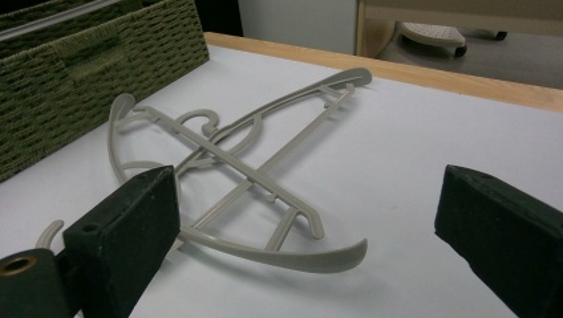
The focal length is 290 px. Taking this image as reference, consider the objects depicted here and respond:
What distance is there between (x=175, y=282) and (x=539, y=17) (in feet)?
4.858

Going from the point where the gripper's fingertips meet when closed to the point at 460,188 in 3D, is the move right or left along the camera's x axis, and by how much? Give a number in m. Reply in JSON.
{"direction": "right", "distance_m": 0.043}

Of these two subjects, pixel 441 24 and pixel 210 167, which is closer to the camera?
pixel 210 167

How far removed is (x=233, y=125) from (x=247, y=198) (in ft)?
0.387

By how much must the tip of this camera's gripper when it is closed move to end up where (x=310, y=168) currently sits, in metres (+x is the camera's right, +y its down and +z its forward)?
(0.023, 0.005, 0.200)

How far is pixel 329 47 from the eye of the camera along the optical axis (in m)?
1.562

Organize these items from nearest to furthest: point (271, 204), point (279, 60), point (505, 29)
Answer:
1. point (271, 204)
2. point (279, 60)
3. point (505, 29)

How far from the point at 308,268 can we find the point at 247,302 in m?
0.055

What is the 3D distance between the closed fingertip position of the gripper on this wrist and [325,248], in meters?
0.151

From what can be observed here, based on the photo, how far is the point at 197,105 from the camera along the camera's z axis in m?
0.437

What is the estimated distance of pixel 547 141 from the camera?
0.991 feet

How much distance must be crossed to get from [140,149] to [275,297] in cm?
26.4

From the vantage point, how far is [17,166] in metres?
0.361

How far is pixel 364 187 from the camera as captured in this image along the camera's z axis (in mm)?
286

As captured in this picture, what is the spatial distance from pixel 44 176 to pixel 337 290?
37.1 cm

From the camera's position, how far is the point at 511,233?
68 millimetres

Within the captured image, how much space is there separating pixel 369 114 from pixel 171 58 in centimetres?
33.7

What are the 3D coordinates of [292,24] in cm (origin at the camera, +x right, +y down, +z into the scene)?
(6.5, -74.3, 158.9)

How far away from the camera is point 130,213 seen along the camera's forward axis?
69mm

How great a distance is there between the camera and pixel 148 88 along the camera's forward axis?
0.466 meters

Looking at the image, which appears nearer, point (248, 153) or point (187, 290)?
point (187, 290)

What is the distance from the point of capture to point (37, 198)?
1.078 ft

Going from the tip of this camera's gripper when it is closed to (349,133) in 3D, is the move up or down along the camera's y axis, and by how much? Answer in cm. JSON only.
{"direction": "up", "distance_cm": 3.7}

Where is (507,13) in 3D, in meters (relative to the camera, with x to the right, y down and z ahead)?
(0.879, -0.563, 1.111)

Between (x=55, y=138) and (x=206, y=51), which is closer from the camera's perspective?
(x=55, y=138)

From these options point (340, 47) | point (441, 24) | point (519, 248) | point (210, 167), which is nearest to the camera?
point (519, 248)

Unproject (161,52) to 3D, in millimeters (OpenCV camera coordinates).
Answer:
(-194, -173, 465)
